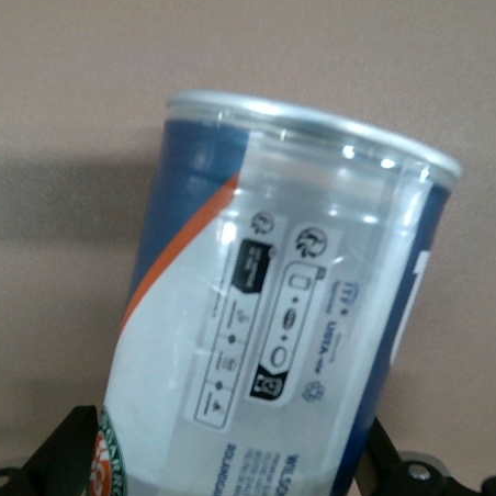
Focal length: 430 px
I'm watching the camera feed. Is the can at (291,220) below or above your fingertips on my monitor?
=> above
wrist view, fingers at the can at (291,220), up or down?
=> up
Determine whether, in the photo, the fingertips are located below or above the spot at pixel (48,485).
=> above
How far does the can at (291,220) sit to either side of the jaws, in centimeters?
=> right 1.8
